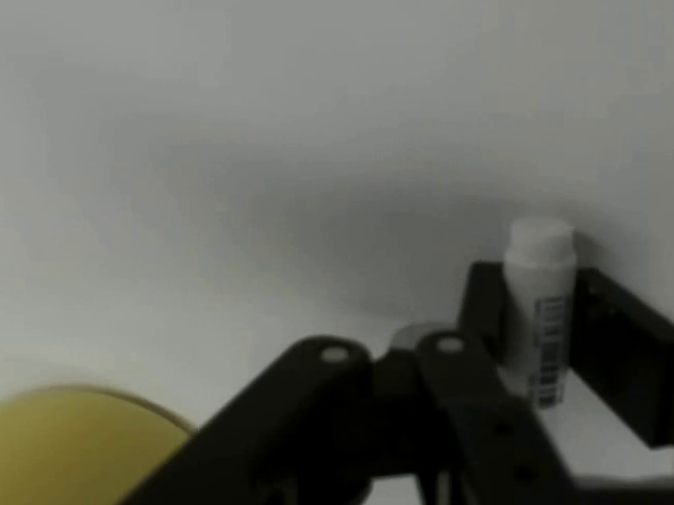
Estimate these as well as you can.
- Compared with point (201,333), is the marker @ (540,304) farther from the camera? Answer yes or no.
- no
- Point (265,5) — depth? I need it in millimeters.
- The distance from the camera to point (265,5) is 162 millimetres.
- How far does the camera sit from point (243,405)? I need it in millimeters.
- In this image, the depth of point (243,405) is roughly 113 millimetres.
- what depth is point (246,15) at
I need it in millimeters.
- The distance from the camera to point (246,15) is 164 millimetres.
- Guess how far point (659,256) is from the lens. I need it in millimeters.
- Seen from the camera, point (659,256) lies at a depth of 167 millimetres.
- Say the depth of point (324,112). I need it in millimeters.
- The distance between the camera and point (324,112) comes out to 168 millimetres.
